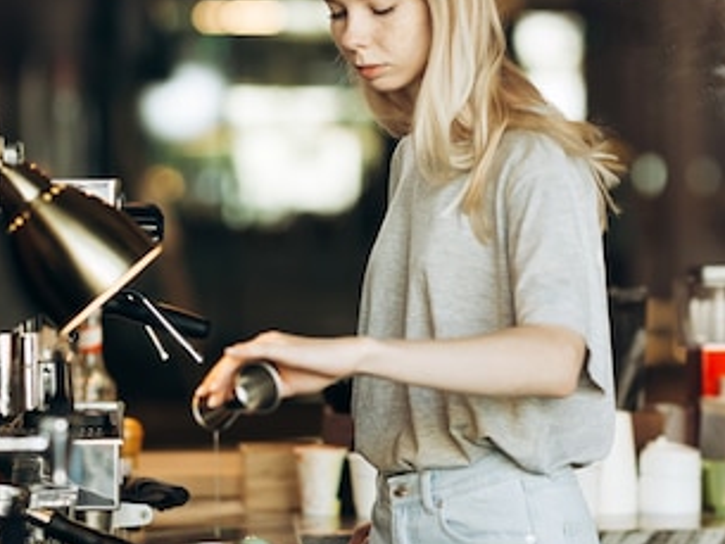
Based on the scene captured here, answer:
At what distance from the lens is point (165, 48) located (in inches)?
207

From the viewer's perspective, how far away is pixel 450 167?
240 centimetres

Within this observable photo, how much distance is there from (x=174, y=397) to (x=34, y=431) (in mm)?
2417

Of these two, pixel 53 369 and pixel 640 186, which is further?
pixel 640 186

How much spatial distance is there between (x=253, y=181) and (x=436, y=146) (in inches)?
118

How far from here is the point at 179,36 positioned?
5.24 meters

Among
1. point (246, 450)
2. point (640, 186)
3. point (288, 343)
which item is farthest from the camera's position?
point (640, 186)

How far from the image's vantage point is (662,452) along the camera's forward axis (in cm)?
392

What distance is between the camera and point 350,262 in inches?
211

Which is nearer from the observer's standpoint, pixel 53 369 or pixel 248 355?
pixel 248 355

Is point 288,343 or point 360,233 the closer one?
point 288,343

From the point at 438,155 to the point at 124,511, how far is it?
30.6 inches

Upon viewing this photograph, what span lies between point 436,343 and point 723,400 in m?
1.99

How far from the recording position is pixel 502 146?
94.5 inches

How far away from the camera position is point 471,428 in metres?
2.39

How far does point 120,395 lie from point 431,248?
111 inches

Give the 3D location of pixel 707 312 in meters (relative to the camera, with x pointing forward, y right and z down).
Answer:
(4.21, 0.66, 0.08)

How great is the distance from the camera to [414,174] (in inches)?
99.6

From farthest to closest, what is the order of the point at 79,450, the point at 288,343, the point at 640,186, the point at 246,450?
the point at 640,186 > the point at 246,450 > the point at 79,450 > the point at 288,343

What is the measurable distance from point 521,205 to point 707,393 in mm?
1892

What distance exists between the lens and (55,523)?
251 centimetres

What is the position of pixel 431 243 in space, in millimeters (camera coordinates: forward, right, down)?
(2436, 77, -32)

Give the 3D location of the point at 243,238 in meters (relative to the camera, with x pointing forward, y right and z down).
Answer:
(5.39, -0.29, -0.08)
